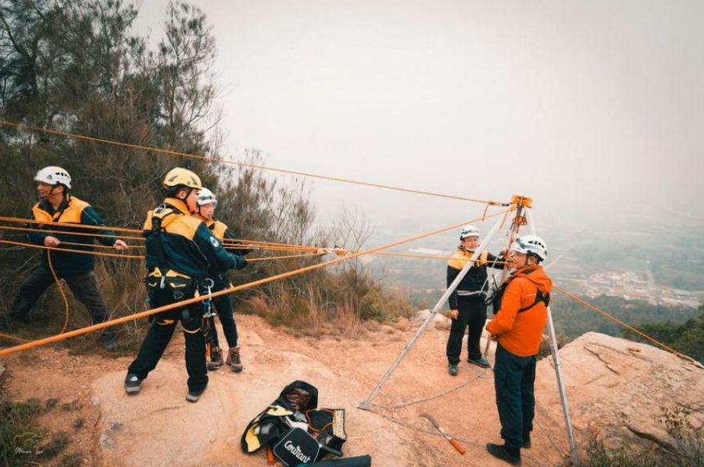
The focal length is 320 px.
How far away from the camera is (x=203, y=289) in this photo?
324cm

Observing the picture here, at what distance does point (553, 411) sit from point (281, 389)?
3780 mm

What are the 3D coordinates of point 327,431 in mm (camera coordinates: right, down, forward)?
(-229, 1895, 3055)

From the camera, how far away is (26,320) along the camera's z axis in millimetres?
4414

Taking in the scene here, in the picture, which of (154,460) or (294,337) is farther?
(294,337)

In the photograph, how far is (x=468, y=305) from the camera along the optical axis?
16.1 ft

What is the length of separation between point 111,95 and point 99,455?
25.8 ft

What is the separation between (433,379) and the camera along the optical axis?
4.96 m

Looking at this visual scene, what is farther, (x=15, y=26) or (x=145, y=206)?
(x=15, y=26)

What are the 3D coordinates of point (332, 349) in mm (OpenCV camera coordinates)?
(-333, 2024, 5569)

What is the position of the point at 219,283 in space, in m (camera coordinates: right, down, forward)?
(-1.68, 0.63, 4.08)

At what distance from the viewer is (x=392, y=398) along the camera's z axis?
4.31 metres

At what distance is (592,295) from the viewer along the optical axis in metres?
38.4

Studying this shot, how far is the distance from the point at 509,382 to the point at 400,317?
4.32m

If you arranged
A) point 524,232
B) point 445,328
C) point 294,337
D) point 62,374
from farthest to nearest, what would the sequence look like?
point 445,328, point 294,337, point 524,232, point 62,374

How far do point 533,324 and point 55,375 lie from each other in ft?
16.6

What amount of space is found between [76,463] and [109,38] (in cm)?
982

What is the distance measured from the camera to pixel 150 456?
2.64 m

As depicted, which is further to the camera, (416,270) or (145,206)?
(416,270)

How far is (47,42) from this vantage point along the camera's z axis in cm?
806

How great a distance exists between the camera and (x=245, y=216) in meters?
8.04

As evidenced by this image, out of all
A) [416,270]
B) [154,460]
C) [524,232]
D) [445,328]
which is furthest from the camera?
[416,270]

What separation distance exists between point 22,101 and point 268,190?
6.16 metres
